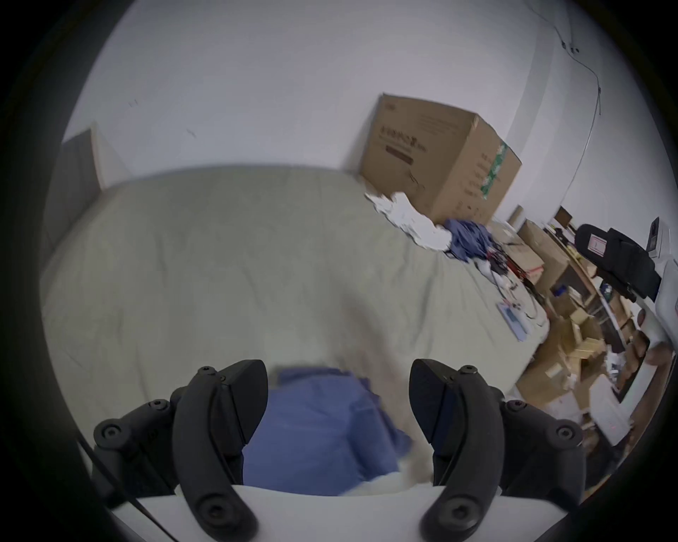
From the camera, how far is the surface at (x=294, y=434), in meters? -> ~0.196 m
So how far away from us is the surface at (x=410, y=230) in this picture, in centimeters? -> ~64.9 cm
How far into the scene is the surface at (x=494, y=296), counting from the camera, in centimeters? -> ~54.2 cm
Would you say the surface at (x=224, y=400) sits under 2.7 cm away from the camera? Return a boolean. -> false
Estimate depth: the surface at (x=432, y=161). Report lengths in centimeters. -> ~62.5 cm
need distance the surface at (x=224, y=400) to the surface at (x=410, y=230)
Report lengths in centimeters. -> ~68.3 cm
